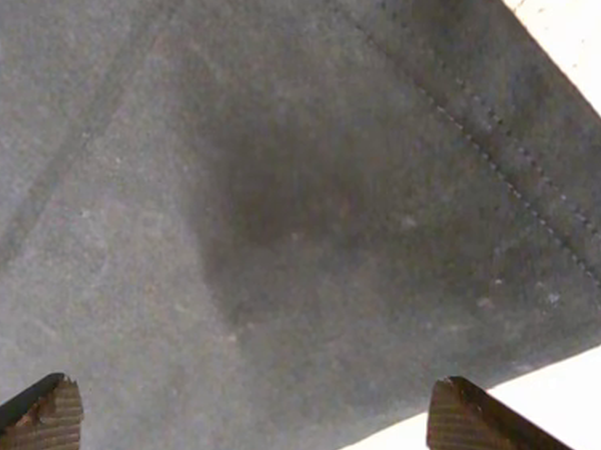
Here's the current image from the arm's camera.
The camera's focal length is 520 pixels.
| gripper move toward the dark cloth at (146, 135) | 2.9 centimetres left, 3.2 centimetres up and 6.2 centimetres forward |
